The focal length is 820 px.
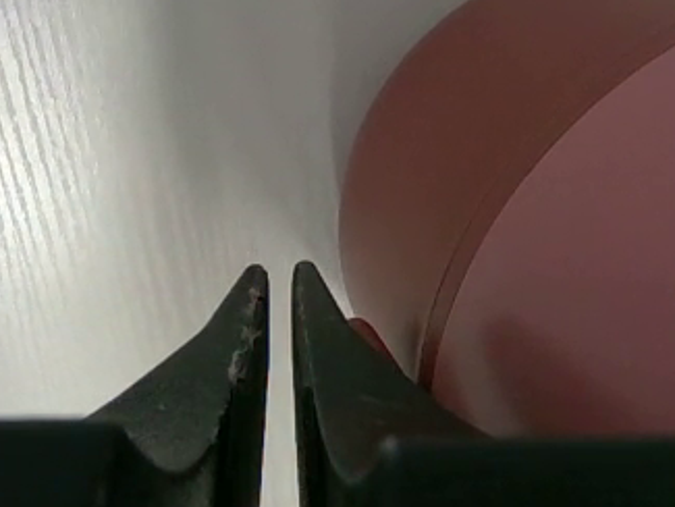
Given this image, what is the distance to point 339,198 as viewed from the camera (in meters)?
0.24

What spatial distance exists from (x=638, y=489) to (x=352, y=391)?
0.06m

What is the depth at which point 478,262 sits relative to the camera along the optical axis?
0.464 feet

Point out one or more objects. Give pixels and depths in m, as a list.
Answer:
- lunch box (644, 200): 0.124 m

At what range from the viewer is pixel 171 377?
0.09 meters

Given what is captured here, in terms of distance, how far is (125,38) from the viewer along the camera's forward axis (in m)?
0.20

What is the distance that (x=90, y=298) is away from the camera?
9.18 inches

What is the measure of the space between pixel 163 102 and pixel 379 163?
0.198 ft

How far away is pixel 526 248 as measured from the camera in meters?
0.13

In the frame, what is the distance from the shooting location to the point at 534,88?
0.513 ft

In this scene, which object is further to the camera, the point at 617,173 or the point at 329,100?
the point at 329,100

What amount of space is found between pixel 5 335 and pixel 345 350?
0.533 ft

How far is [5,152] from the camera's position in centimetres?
20.9

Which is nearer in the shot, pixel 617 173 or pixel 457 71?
pixel 617 173

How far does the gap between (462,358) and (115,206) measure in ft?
0.40

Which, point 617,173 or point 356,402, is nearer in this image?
point 356,402

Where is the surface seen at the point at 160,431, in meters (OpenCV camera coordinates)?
(-0.017, 0.016, 0.077)

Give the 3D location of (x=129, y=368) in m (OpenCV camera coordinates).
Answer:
(-0.063, 0.035, 0.246)
